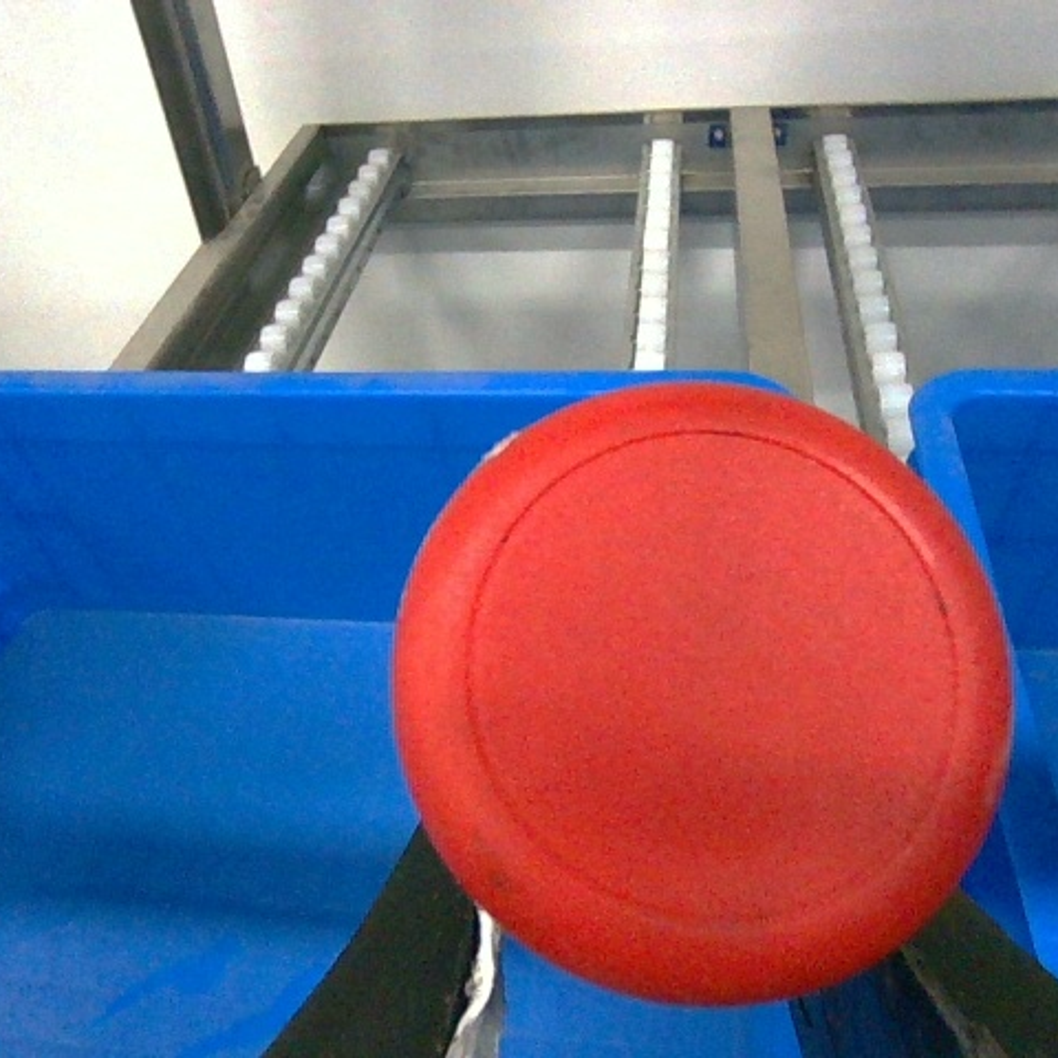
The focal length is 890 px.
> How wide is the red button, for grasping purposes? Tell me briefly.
The red button: about 4.4 cm.
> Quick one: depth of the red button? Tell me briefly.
Close to 6.2 cm.
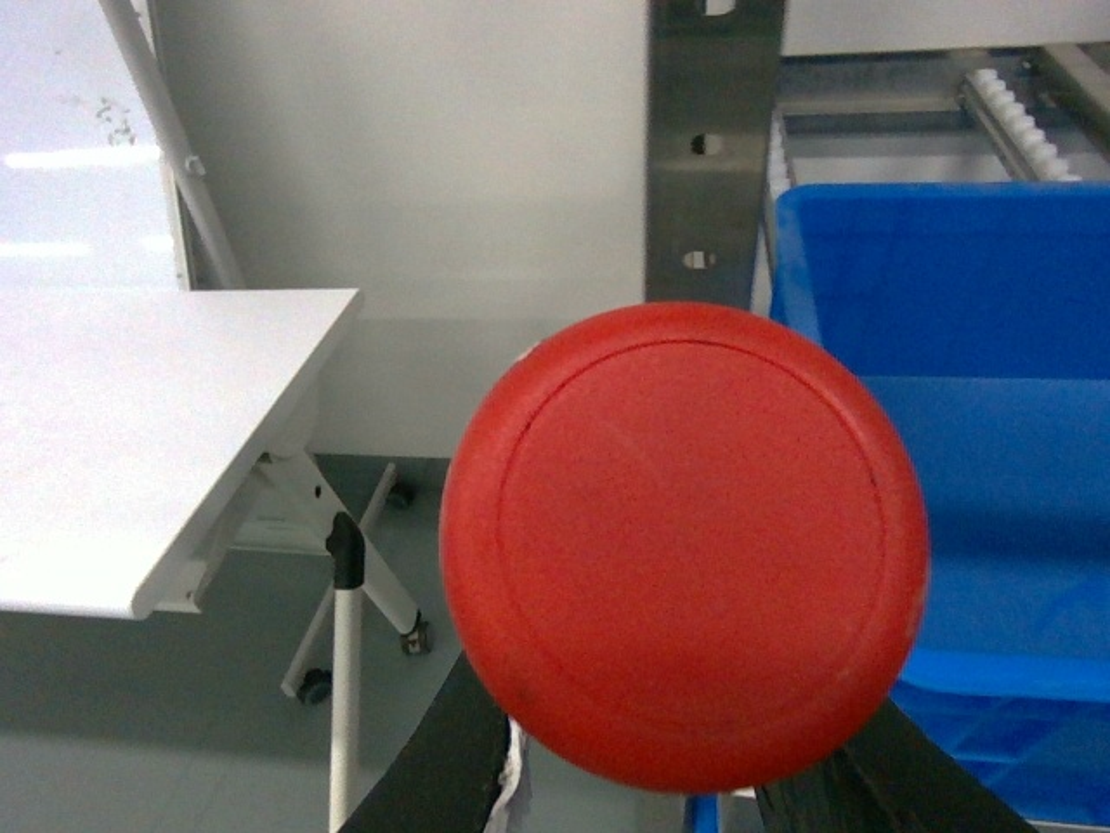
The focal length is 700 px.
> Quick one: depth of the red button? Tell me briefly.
Close to 6.1 cm.
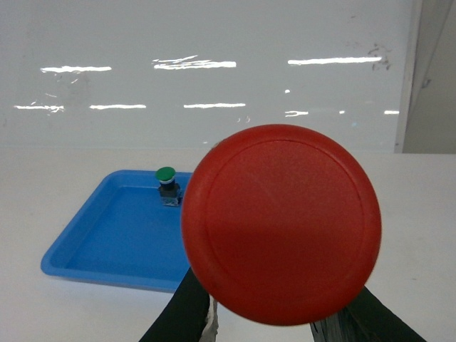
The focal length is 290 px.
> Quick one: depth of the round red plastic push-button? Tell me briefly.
Close to 6.1 cm.
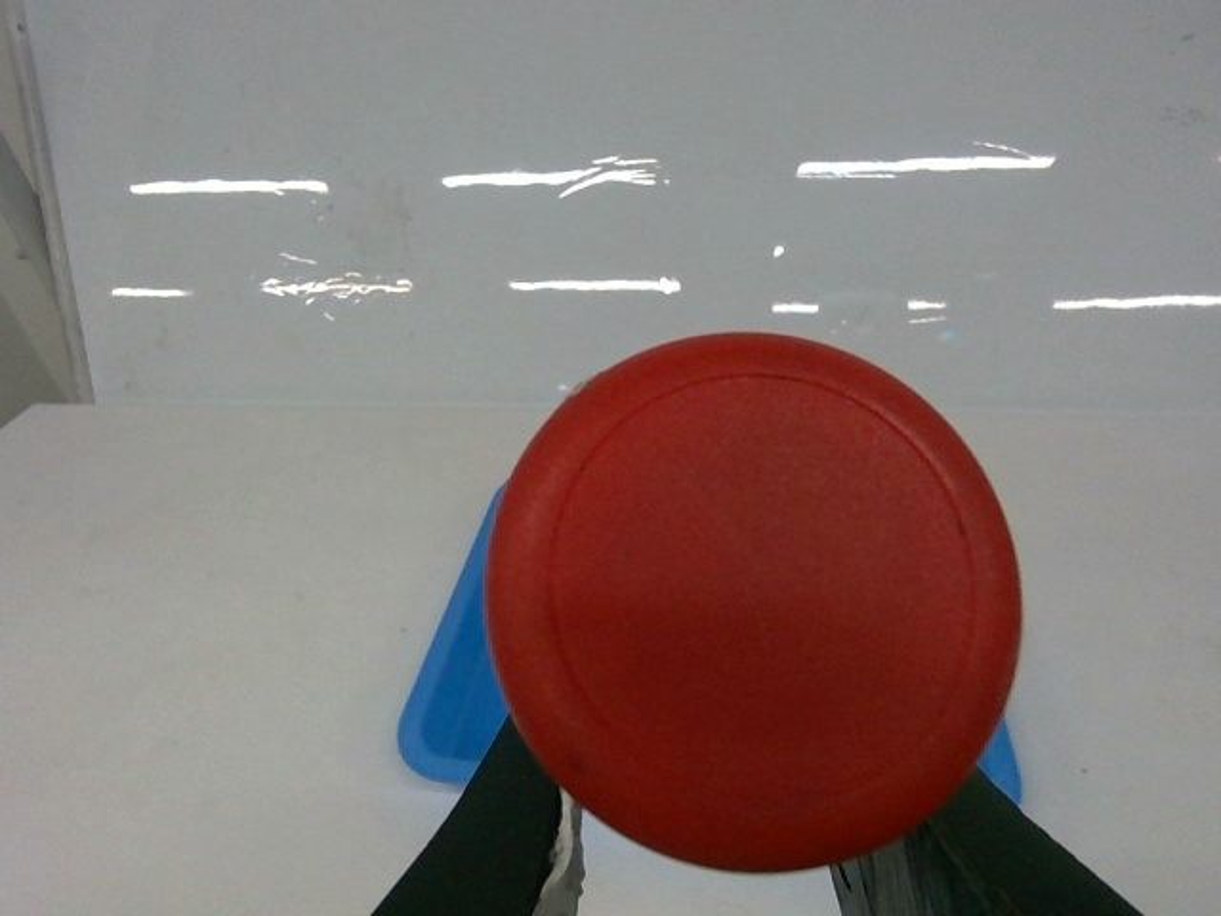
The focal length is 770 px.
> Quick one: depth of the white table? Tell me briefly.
Close to 53.7 cm.
